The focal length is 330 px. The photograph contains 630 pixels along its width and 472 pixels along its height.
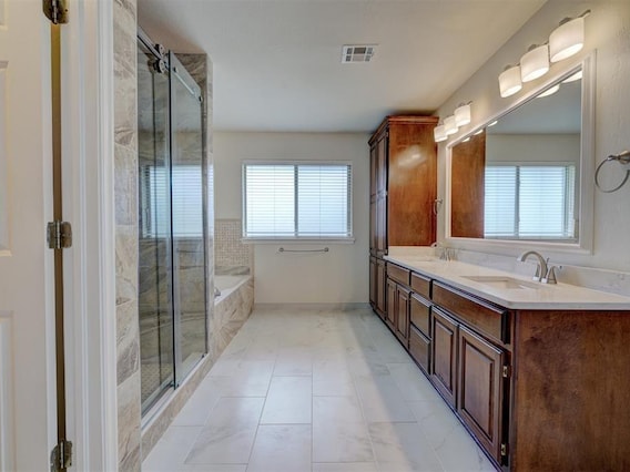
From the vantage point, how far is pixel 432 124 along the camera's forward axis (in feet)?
12.3

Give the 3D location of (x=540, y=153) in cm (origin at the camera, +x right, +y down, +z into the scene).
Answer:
(143, -52, 210)

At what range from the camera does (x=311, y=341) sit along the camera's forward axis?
11.1 feet

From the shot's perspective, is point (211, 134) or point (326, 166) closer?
point (211, 134)

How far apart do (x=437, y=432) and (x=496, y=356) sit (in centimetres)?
67

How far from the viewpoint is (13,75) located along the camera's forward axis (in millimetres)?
1166

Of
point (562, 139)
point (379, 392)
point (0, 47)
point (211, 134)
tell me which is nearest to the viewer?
point (0, 47)

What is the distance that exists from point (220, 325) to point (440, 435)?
6.63ft

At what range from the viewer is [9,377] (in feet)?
3.94

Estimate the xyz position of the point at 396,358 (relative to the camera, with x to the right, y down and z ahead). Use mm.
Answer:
(723, 1085, 2953)

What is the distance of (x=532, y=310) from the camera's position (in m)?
1.40

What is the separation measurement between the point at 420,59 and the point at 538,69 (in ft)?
3.15

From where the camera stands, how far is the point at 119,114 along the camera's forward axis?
1.34 metres

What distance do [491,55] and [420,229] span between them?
1.80m

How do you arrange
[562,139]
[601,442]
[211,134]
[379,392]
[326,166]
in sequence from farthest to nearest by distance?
[326,166]
[211,134]
[379,392]
[562,139]
[601,442]

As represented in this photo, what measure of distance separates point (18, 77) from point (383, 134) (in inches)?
135

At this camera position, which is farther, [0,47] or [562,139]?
[562,139]

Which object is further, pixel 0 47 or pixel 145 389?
pixel 145 389

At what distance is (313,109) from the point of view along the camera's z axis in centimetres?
377

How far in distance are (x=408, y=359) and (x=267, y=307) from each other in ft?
7.70

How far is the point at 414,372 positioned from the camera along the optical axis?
2653 mm

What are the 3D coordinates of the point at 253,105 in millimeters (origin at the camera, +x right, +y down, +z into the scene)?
(-676, -1435, 3695)

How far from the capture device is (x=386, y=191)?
12.5ft
